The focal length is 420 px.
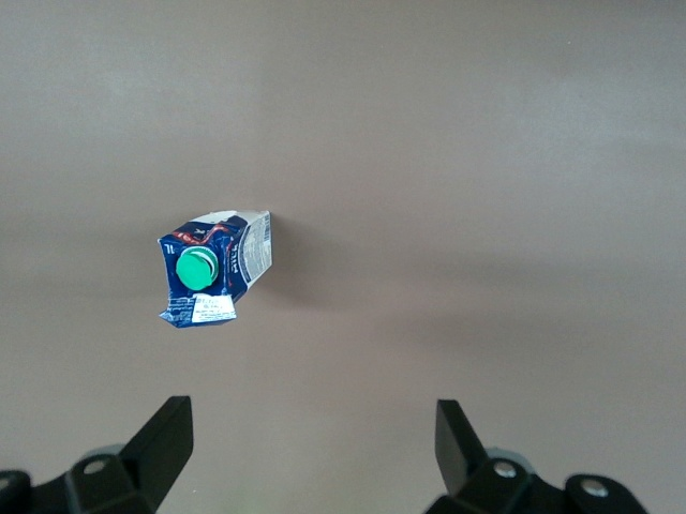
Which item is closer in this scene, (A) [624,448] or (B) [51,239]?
(B) [51,239]

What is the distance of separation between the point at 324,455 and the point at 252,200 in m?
0.381

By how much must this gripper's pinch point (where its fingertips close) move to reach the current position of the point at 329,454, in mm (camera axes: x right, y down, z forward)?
(-13, 227, 440)

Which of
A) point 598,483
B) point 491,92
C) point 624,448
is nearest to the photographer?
point 598,483

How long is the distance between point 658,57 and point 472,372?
1.465ft

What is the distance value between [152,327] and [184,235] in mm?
252

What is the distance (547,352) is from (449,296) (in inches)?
6.49

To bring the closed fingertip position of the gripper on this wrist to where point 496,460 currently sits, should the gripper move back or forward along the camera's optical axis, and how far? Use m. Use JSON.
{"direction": "back", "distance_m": 0.050}

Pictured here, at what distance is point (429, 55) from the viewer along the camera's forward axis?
47.6cm

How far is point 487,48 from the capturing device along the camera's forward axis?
47.6cm

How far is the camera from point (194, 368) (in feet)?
1.853

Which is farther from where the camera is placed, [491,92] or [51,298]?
[51,298]

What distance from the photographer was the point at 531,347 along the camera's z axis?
0.568 m

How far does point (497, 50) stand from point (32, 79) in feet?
1.760

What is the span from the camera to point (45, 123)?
0.483 metres

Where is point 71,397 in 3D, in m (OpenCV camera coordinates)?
(-0.381, 0.194, 0.570)

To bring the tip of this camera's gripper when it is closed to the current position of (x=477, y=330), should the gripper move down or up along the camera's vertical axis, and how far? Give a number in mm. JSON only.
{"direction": "down", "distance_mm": 37}

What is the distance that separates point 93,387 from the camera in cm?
56.7

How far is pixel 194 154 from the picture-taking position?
0.497 metres

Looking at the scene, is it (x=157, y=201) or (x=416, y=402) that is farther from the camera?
(x=416, y=402)

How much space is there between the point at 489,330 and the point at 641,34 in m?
0.394

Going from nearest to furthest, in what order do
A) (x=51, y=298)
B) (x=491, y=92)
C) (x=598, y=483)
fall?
1. (x=598, y=483)
2. (x=491, y=92)
3. (x=51, y=298)

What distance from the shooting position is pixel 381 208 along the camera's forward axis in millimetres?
518

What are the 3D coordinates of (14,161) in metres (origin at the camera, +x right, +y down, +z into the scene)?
(-0.397, -0.117, 0.493)

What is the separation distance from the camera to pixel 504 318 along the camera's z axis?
1.828 ft

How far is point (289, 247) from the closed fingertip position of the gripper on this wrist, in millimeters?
376

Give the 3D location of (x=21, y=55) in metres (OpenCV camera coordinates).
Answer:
(-0.366, -0.230, 0.465)
